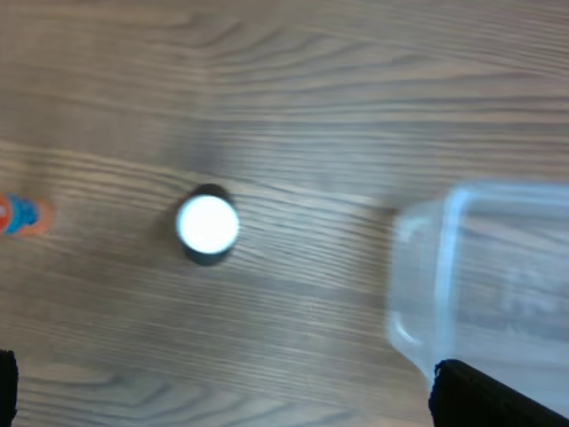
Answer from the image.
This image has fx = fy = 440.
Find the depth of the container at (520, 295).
roughly 33.3 cm
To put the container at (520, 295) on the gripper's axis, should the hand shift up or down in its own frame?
down
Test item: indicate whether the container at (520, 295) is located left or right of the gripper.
right
